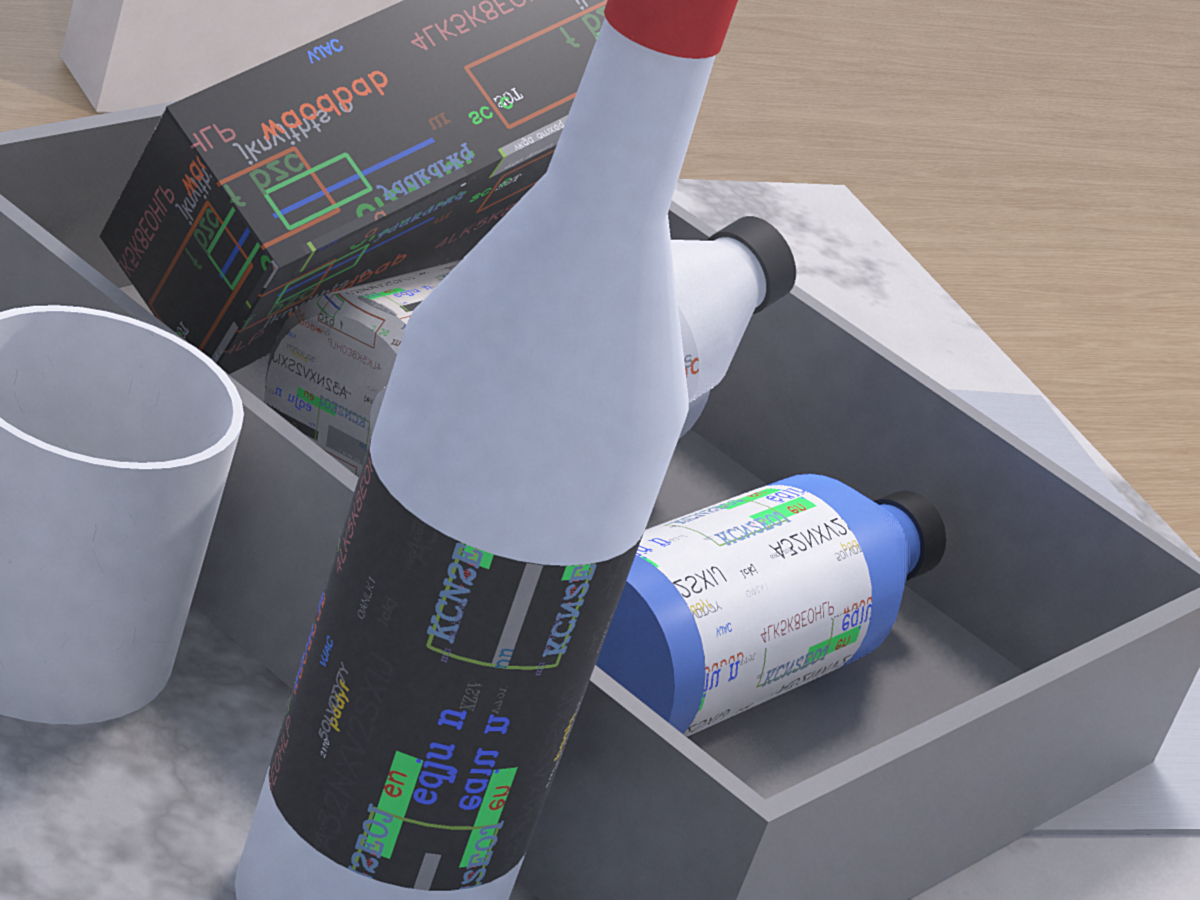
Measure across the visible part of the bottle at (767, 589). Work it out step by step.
Actual size ≈ 6.3 cm
Opposite edges: (728, 500), (808, 680)
Size in the image = √((808 − 728)² + (680 − 500)²) = 197 px
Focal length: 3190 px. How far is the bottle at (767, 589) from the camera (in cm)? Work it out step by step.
Distance = focal length × actual size ÷ size in the image = 3190 × 6.3 ÷ 197 = 102.0 cm
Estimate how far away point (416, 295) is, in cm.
103.5
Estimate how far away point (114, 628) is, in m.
0.929
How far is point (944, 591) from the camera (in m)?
1.134
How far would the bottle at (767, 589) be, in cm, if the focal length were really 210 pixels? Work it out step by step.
Distance = focal length × actual size ÷ size in the image = 210 × 6.3 ÷ 197 = 6.7 cm
